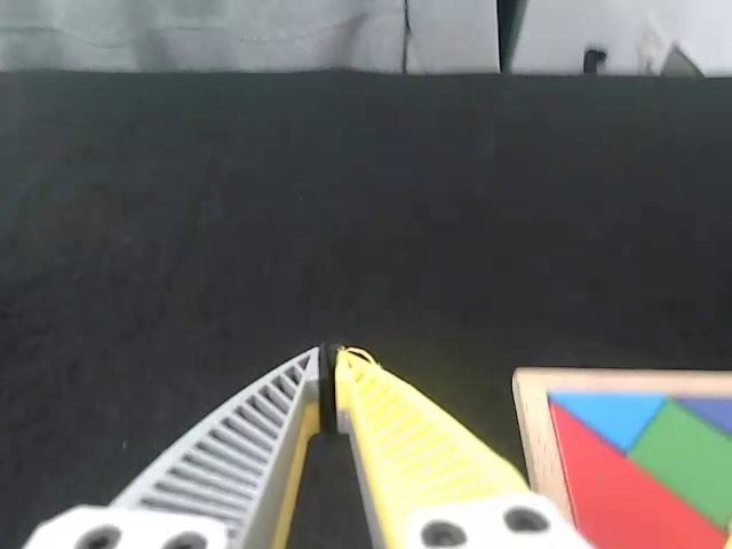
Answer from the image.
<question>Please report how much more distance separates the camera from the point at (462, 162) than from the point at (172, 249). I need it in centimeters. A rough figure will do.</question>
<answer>4</answer>
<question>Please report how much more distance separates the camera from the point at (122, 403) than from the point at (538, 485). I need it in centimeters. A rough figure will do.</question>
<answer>4</answer>
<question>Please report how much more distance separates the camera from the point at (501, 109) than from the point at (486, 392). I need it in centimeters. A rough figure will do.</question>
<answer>16</answer>
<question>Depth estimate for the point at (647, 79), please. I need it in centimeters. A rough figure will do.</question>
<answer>40</answer>
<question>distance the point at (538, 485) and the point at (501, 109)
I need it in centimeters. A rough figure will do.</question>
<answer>27</answer>
